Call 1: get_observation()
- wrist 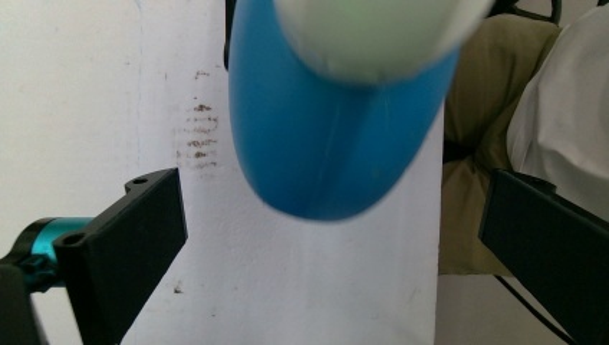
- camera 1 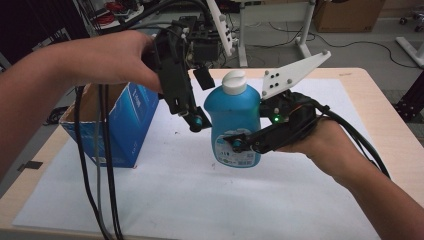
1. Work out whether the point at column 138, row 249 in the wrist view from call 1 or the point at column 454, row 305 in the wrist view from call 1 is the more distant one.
the point at column 454, row 305 in the wrist view from call 1
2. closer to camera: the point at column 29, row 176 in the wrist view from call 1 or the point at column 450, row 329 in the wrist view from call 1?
the point at column 29, row 176 in the wrist view from call 1
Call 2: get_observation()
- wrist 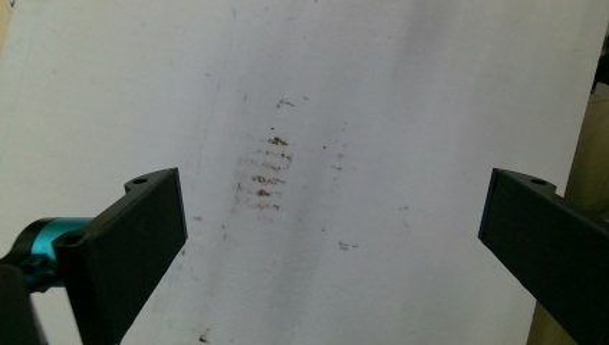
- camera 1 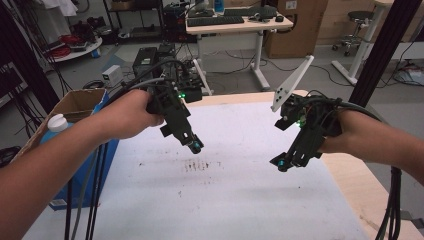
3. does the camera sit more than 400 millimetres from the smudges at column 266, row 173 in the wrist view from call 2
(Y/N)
N
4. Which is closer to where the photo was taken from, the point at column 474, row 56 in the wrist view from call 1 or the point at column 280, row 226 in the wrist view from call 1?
the point at column 280, row 226 in the wrist view from call 1
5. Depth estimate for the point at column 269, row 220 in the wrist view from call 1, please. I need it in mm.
about 306 millimetres
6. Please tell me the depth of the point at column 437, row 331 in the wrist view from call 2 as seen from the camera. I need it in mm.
about 254 millimetres
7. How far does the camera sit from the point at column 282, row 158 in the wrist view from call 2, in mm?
about 265 millimetres
